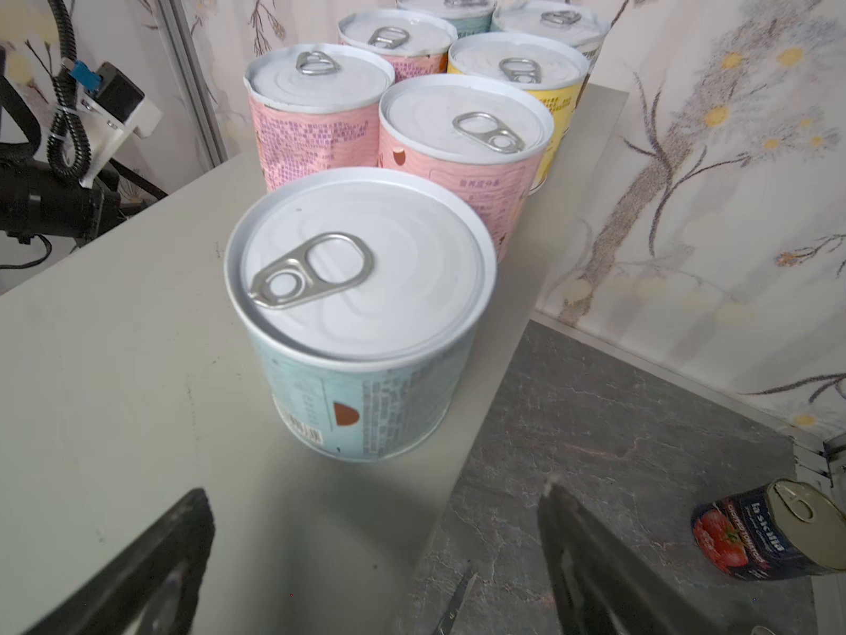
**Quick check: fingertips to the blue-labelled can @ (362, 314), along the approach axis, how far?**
0.019 meters

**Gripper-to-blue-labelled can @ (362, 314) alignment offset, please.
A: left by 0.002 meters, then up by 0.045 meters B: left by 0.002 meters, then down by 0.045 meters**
A

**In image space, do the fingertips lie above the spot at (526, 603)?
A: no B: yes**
B

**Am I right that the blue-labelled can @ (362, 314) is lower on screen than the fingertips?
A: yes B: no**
B

